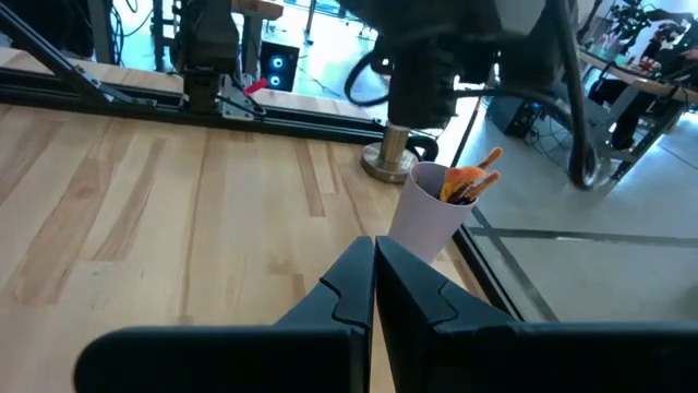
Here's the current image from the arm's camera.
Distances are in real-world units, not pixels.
Input: How far is the spot at pixel <672, 265> away from the spot at pixel <73, 316>? Roughly is fine. Reply in plain English.
Output: roughly 3.1 meters
Input: How far is the spot at pixel <589, 264> away from the spot at pixel <582, 201>? Roughly is fine. Reply in plain English.
Output: roughly 0.8 meters
Input: How far is the spot at pixel <250, 204> away from the spot at pixel <669, 221>? Roughly is fine. Reply in plain English.
Output: roughly 3.5 meters
Input: Assess if the spot at pixel <672, 265> is at a larger distance from the camera than the spot at pixel <582, 201>.
Output: no
